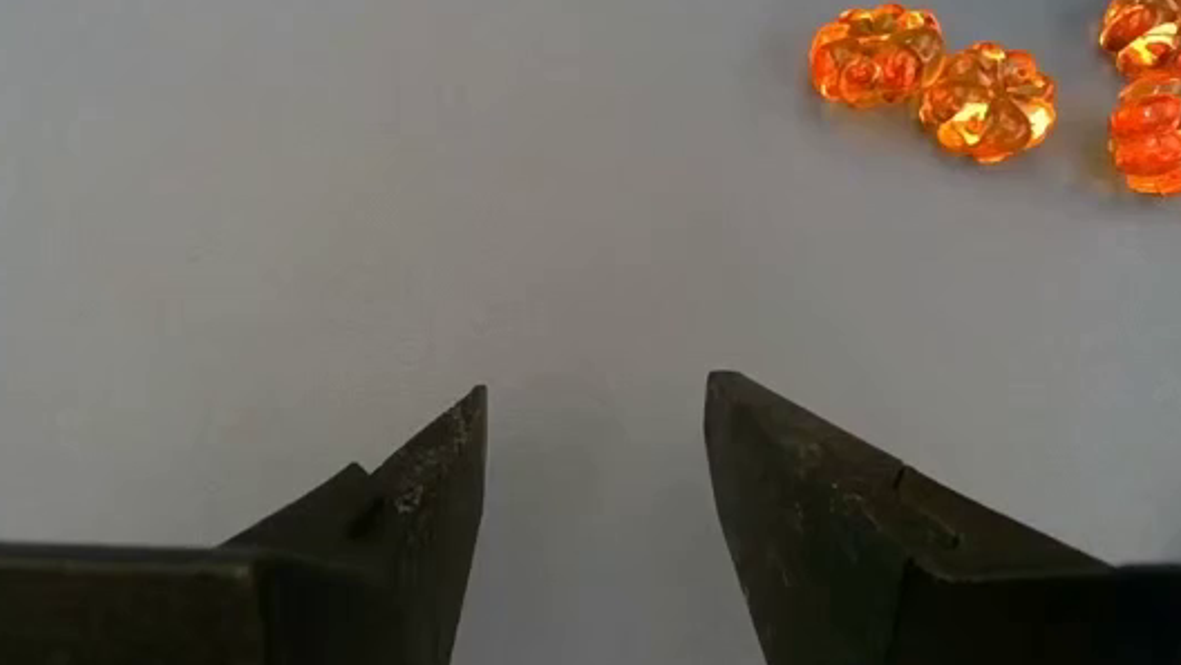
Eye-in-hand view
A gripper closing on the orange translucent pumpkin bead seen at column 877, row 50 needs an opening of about 1 in.
